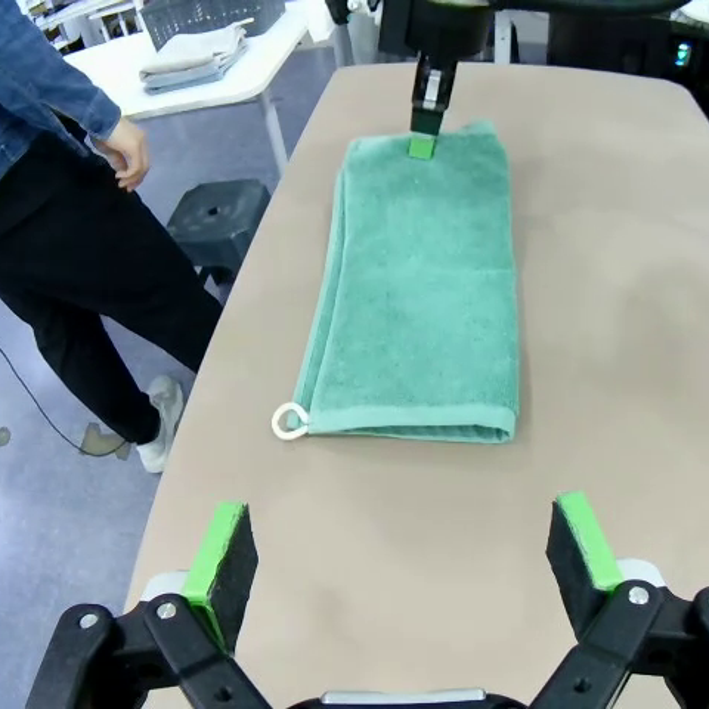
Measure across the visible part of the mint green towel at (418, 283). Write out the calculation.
Actual span ~ 17.6 cm
Edge pixels: (322, 283), (514, 283)
Span in the image = 514 - 322 = 192 px
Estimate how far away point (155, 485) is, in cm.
136.7
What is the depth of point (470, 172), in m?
0.517
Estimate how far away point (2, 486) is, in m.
1.379
